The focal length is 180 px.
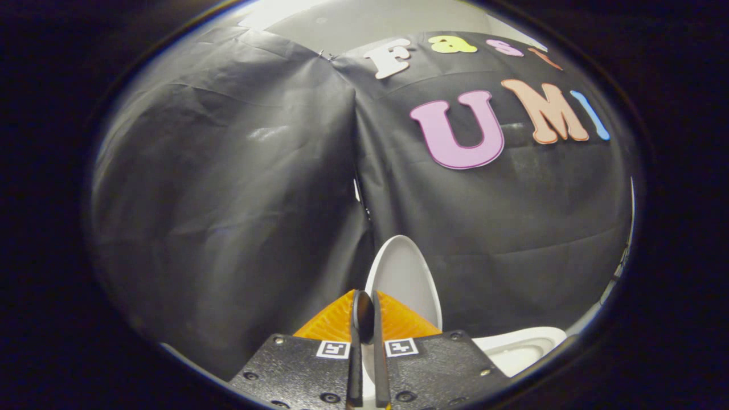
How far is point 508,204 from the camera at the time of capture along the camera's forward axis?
1.439 feet

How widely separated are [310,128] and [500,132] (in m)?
0.620

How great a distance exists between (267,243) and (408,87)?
0.823 metres

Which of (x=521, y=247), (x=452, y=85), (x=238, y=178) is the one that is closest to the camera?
(x=238, y=178)

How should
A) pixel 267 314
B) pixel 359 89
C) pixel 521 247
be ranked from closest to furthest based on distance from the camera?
pixel 267 314 → pixel 521 247 → pixel 359 89

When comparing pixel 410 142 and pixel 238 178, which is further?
pixel 410 142

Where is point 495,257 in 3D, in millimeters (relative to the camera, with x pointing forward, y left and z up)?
(453, -390, -172)

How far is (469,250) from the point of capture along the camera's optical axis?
50.2 centimetres

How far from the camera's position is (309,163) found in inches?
17.90

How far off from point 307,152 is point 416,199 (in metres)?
0.378

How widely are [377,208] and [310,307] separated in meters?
0.404

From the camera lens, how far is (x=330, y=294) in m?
0.387

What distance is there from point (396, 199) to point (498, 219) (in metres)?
0.348

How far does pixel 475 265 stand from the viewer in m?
0.487

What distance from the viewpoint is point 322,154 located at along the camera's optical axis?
1.627ft

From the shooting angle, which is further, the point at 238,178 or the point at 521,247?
the point at 521,247

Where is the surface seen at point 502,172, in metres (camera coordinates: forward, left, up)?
(0.448, -0.410, 0.129)

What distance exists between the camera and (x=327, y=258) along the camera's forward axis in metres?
0.423

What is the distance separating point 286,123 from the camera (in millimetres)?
452

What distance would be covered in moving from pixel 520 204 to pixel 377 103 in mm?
737

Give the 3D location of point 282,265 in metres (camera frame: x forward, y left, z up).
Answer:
(0.325, 0.177, -0.130)

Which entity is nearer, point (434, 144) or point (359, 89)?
point (434, 144)

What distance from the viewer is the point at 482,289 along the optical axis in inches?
18.24
